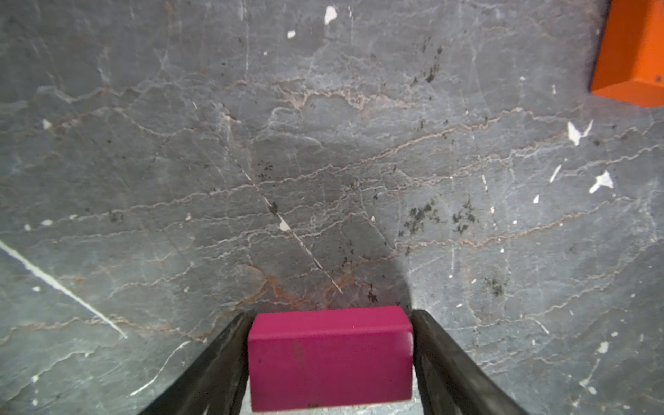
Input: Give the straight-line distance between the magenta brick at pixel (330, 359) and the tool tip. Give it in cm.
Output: About 1.3 centimeters straight-line.
